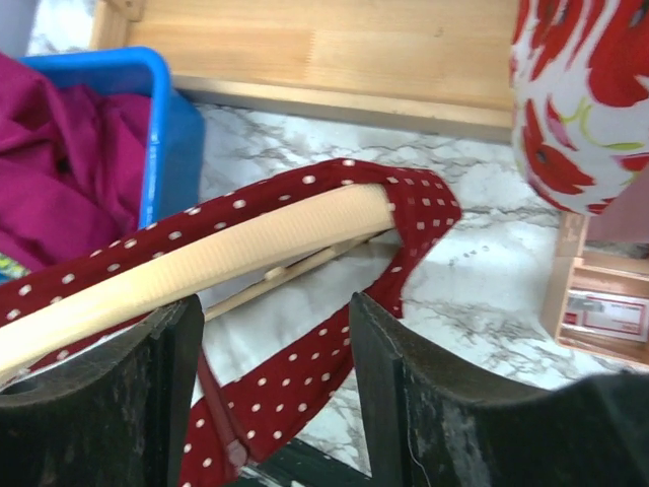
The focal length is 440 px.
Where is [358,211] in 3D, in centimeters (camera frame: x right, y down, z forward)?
(1.2, -1.2, 16.8)

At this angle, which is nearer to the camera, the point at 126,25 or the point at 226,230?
the point at 226,230

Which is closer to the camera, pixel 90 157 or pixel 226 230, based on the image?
pixel 226 230

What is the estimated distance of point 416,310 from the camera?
471mm

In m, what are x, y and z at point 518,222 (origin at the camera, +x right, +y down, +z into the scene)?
(0.188, -0.020, 0.443)

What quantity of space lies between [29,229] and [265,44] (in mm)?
336

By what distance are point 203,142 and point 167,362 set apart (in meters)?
0.482

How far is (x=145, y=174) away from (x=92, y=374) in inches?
15.34

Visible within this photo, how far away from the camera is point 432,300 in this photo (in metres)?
0.467

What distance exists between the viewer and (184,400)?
11.7cm

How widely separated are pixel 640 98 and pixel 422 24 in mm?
369

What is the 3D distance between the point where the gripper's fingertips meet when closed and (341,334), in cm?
6.5

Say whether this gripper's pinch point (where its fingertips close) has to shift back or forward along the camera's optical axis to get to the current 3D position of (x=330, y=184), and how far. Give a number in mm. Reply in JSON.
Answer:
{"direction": "forward", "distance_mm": 22}

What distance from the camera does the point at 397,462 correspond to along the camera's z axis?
80 mm

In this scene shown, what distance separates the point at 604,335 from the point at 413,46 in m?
0.334

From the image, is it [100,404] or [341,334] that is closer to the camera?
[100,404]

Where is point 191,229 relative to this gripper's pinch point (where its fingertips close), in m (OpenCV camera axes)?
(-0.032, -0.025, 0.011)

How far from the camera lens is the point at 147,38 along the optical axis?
0.581 m

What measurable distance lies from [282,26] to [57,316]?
1.557 feet

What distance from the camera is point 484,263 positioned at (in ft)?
1.483

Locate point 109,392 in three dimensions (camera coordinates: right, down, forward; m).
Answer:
(-0.036, 0.025, 0.071)

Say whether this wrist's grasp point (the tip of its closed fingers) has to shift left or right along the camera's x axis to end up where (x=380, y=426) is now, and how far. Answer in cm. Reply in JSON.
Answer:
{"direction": "right", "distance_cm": 2.9}

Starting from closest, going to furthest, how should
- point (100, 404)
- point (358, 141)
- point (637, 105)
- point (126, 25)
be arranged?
1. point (100, 404)
2. point (637, 105)
3. point (358, 141)
4. point (126, 25)

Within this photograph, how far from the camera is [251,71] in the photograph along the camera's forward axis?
52.9cm

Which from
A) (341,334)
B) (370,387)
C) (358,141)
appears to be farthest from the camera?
(358,141)

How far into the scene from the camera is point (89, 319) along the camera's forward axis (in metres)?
0.138

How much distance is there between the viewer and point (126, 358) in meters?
0.085
